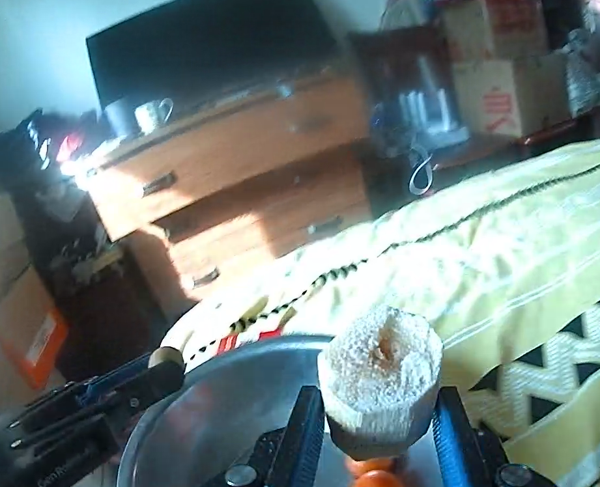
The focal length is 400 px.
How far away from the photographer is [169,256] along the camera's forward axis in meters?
1.190

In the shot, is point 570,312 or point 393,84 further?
point 393,84

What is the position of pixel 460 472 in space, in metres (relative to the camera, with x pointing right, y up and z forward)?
(0.034, -0.050, 0.071)

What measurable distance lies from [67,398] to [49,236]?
1.116 metres

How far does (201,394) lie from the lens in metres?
0.358

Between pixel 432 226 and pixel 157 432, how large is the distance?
1.712 feet

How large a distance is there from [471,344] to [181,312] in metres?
1.050

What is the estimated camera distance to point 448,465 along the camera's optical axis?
8.0cm

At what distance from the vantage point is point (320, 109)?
1034 millimetres

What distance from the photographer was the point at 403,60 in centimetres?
153.8

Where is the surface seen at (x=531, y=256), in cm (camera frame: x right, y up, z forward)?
(32.8, -1.1, 50.5)

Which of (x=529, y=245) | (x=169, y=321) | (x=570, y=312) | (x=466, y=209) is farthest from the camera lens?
(x=169, y=321)

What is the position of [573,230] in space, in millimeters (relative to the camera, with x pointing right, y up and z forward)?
(423, 36, 523)

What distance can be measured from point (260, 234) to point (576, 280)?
953 millimetres

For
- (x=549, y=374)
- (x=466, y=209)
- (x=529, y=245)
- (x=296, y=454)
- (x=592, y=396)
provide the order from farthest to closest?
(x=466, y=209) → (x=529, y=245) → (x=549, y=374) → (x=592, y=396) → (x=296, y=454)

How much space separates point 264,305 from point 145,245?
0.722 meters

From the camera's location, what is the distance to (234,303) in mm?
612

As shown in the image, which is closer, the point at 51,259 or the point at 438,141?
the point at 51,259

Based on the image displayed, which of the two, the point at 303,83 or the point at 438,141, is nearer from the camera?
the point at 303,83

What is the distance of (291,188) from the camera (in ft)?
4.031

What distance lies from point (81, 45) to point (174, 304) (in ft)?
3.432

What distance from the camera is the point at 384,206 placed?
1414 millimetres

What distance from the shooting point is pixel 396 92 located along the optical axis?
5.079ft
